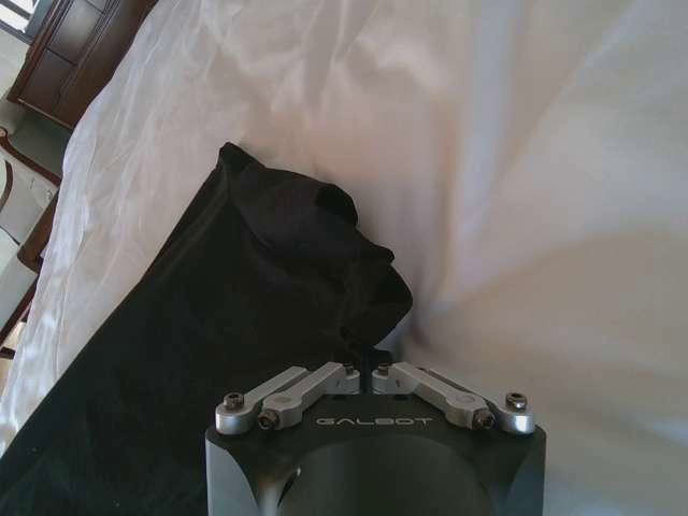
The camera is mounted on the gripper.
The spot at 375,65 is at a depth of 0.28 metres.
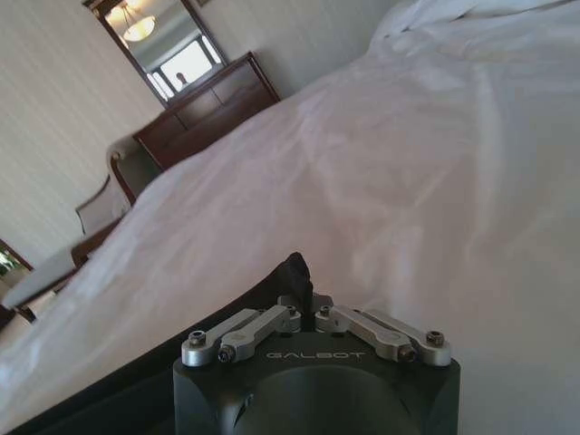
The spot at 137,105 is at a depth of 3.14 metres.
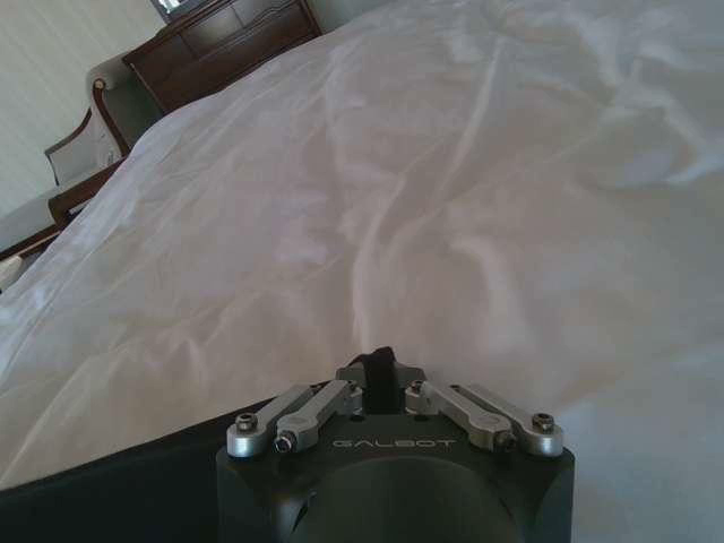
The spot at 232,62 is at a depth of 2.68 metres.
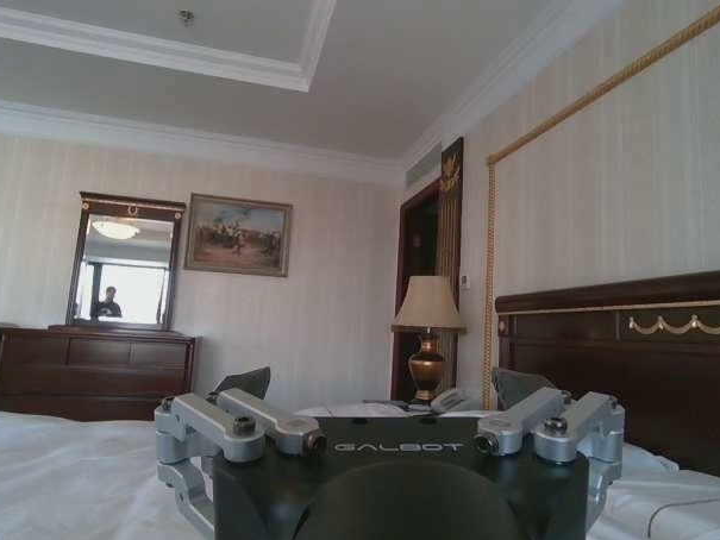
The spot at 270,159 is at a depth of 3.80 metres.
